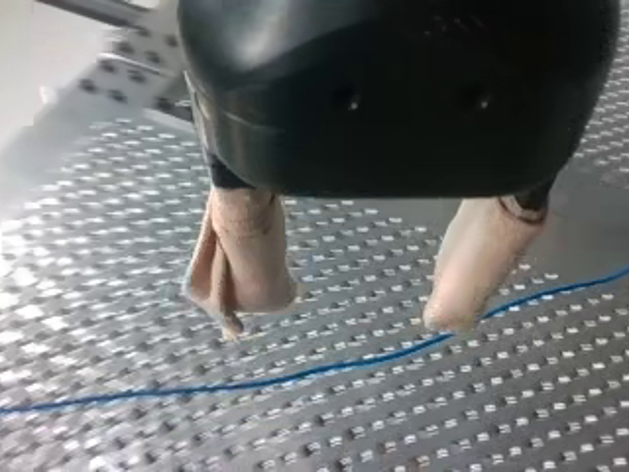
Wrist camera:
Prompt: What distance separates the bench near (x=596, y=392) from the camera?
1. 376 millimeters
2. 214 millimeters
3. 121 millimeters
Response: 1

Prompt: Ranking the spot at (x=569, y=370) and the spot at (x=10, y=152) by distance from the camera, which comes out farther?
1. the spot at (x=10, y=152)
2. the spot at (x=569, y=370)
Response: 1

Prompt: So how far away from us is the spot at (x=189, y=217) in this picture?
1. 981 millimeters
2. 449 millimeters
Response: 2

Prompt: Out of the spot at (x=132, y=111) and the spot at (x=455, y=427), which is closer in?
1. the spot at (x=132, y=111)
2. the spot at (x=455, y=427)
Response: 2

Prompt: How far away from the viewer does the spot at (x=162, y=172) sit?
1. 475 millimeters
2. 829 millimeters
Response: 1

